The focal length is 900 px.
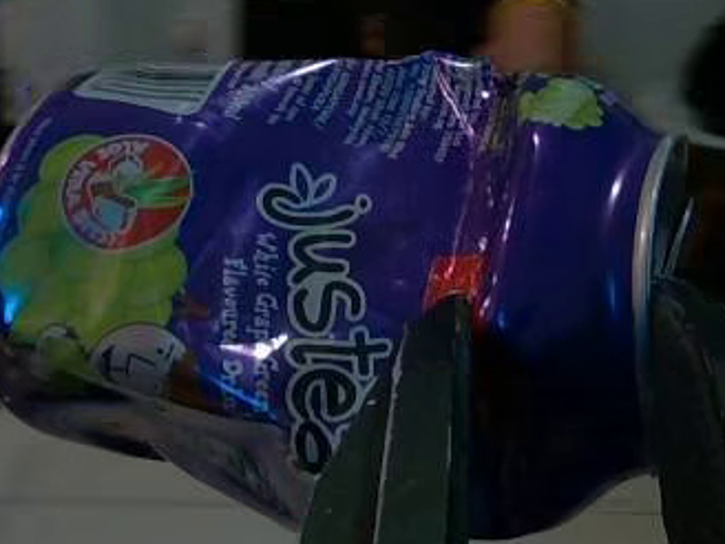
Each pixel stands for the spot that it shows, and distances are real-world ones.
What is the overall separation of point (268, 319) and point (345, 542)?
50 millimetres

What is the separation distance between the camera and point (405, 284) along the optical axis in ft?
0.39

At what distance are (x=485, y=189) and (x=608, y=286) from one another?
0.02 metres

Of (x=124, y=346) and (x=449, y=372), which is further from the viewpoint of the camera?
(x=124, y=346)

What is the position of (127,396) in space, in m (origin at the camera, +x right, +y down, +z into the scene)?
(-0.031, 0.016, 0.129)

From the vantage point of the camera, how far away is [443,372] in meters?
0.09

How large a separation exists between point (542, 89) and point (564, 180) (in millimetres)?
23

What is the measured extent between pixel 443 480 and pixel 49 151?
0.09m

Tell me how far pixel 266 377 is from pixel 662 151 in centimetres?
5.9

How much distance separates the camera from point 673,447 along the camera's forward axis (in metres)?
0.09

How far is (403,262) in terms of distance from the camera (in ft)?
0.39

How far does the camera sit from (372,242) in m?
0.12

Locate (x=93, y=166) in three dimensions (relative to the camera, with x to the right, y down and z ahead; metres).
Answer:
(-0.038, -0.015, 0.136)

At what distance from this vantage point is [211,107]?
5.46 inches

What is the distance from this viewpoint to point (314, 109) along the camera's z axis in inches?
5.34

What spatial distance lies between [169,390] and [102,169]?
0.112 feet

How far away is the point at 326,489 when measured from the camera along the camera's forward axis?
82 mm

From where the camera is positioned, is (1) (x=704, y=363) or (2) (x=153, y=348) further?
(2) (x=153, y=348)

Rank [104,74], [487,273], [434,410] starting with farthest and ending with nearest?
[104,74] → [487,273] → [434,410]

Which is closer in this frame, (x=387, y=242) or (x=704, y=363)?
(x=704, y=363)

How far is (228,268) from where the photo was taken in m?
0.13

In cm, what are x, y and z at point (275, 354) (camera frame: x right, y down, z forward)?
(-1.1, 1.0, 12.0)

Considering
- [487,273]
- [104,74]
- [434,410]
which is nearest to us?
[434,410]
